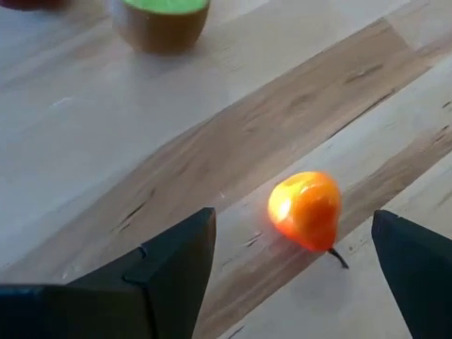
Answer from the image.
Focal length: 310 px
Query: Left/right offset of the small orange fruit with respect to the end effector? No need to be exact. Spell it out.
Result: seven millimetres right
Query: Along the approach axis only, how far from the fingertips to the small orange fruit? No need to be exact. Spell it out.
Result: seventeen millimetres
